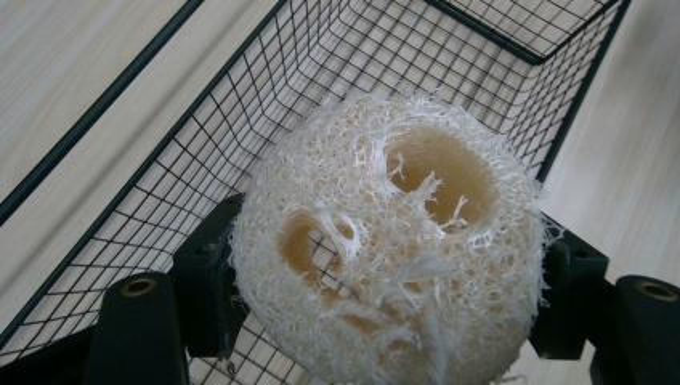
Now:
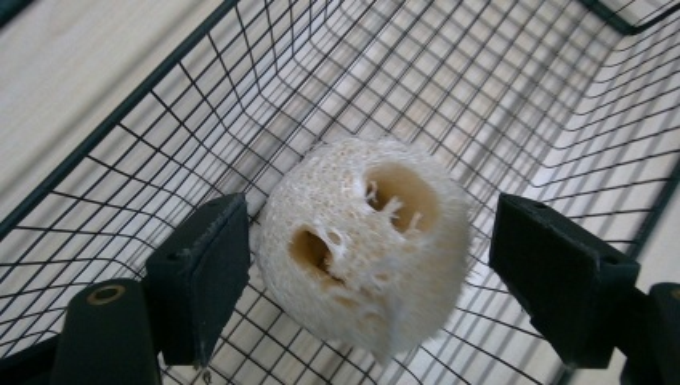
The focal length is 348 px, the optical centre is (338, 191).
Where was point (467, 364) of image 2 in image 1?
hidden
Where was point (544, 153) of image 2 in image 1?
hidden
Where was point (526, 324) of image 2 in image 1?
hidden
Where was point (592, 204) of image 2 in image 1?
hidden
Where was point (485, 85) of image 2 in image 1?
hidden
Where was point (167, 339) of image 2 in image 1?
on the gripper
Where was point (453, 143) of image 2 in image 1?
hidden
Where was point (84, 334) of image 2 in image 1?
on the gripper
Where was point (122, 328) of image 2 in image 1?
on the gripper
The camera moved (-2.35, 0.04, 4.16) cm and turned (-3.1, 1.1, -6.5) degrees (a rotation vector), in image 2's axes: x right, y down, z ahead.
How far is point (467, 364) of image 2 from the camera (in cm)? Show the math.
Match in image 1: hidden, so can't triangulate
Depth: about 17.5 cm
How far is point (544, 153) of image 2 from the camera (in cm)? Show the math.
Match in image 1: hidden, so can't triangulate
Depth: about 20.0 cm
